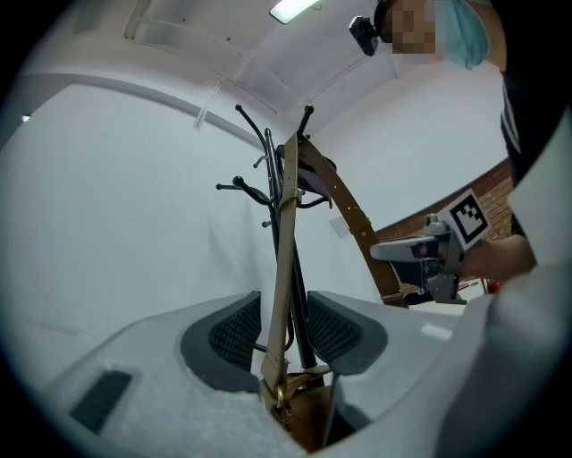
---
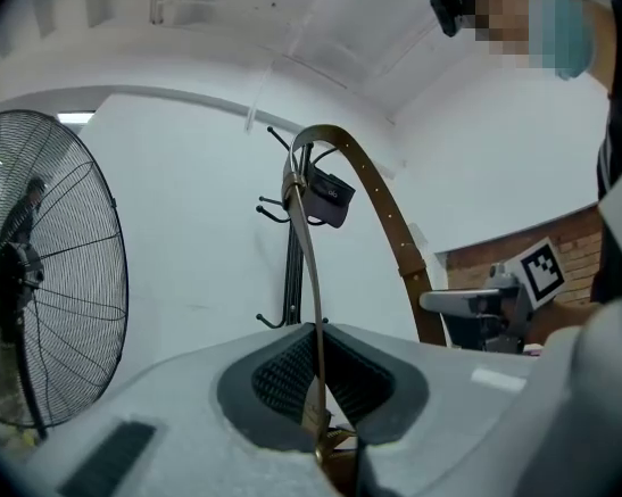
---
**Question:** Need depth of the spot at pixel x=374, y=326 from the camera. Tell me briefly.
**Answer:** Its depth is about 0.940 meters.

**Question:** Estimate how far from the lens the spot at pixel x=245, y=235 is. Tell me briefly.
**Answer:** Roughly 0.751 meters from the viewpoint.

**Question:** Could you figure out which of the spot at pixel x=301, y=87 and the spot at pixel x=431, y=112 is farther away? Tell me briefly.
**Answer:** The spot at pixel x=431, y=112.

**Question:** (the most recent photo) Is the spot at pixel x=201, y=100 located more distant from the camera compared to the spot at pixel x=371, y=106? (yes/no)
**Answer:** No

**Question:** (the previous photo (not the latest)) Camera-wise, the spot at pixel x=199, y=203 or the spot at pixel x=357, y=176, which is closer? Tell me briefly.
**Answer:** The spot at pixel x=199, y=203 is closer to the camera.

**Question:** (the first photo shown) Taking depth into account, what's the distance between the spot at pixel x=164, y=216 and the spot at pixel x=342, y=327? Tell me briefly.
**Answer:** It's about 0.543 meters.

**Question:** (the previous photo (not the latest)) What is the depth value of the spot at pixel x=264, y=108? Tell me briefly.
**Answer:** I'd say 1.326 meters.

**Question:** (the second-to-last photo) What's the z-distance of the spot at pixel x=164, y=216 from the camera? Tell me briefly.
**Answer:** 0.364 meters from the camera.

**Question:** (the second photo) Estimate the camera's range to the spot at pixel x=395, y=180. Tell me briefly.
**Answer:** Its depth is about 1.452 meters.

